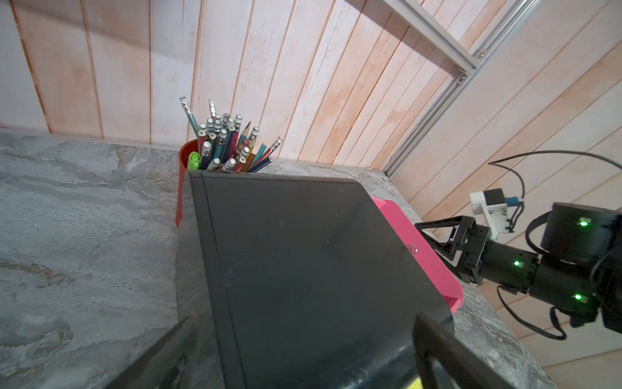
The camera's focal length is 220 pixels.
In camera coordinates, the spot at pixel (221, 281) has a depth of 4.8 inches.
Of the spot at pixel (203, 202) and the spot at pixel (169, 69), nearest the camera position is the spot at pixel (203, 202).
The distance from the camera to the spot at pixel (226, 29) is 14.3 inches.
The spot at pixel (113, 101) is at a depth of 14.1 inches.
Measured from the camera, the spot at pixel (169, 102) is 15.6 inches away.
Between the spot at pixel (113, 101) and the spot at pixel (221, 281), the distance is 16.1 inches.
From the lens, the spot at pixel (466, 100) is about 25.4 inches away.
